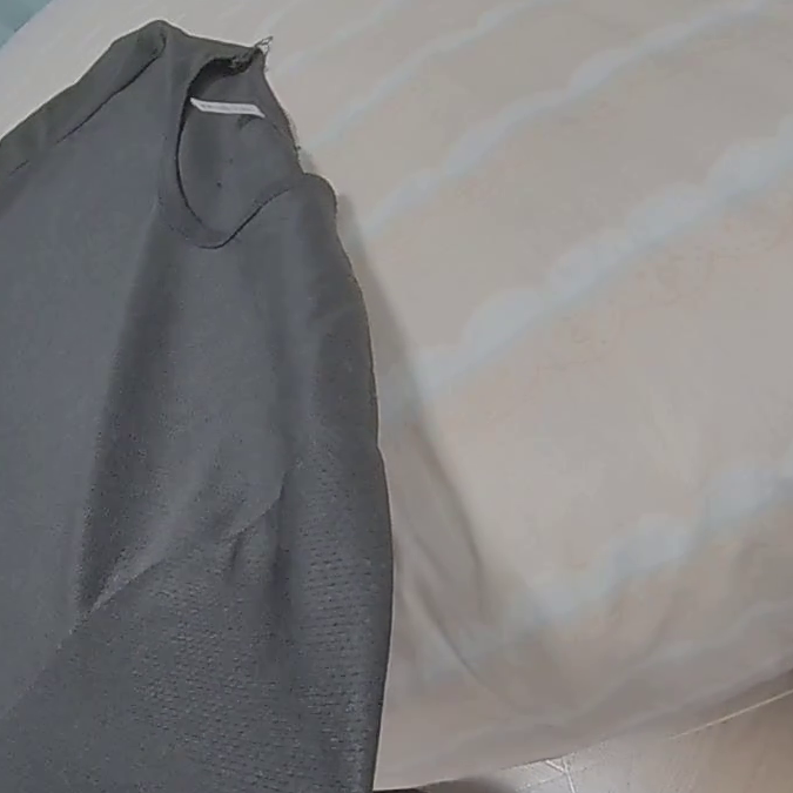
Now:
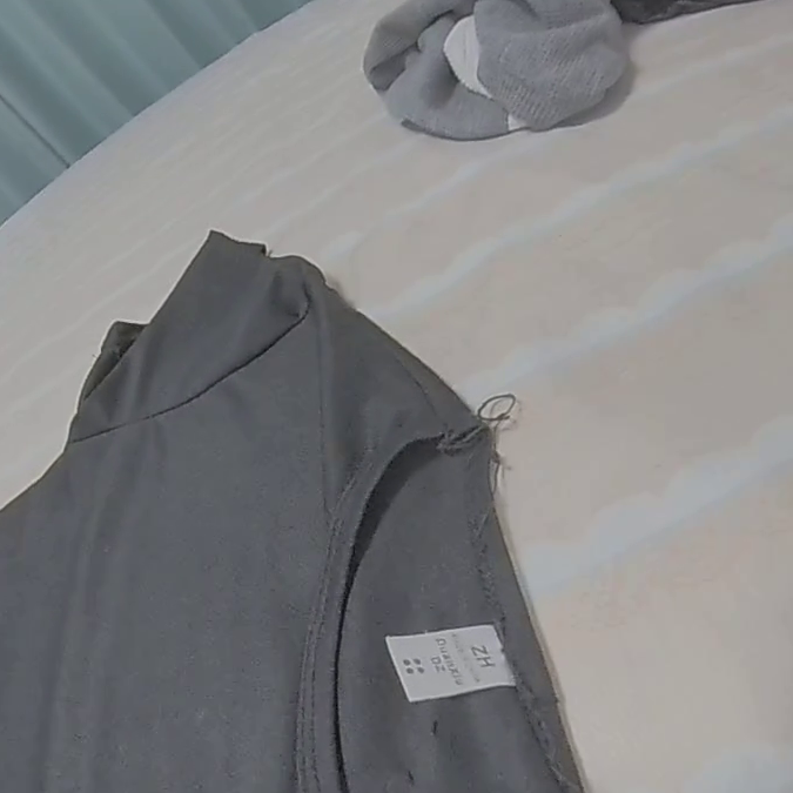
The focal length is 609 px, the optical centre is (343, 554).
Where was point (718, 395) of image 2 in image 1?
[406, 37]
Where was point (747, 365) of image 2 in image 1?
[427, 19]
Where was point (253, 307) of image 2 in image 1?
[119, 98]
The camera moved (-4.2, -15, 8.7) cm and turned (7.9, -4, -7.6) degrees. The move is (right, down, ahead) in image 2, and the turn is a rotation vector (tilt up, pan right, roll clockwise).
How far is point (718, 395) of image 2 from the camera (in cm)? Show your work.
In image 1: (406, 37)
Lens distortion: too large to triangulate
Depth ≈ 17.0 cm
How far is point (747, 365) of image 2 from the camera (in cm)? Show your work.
In image 1: (427, 19)
Lens distortion: too large to triangulate
Depth ≈ 16.8 cm
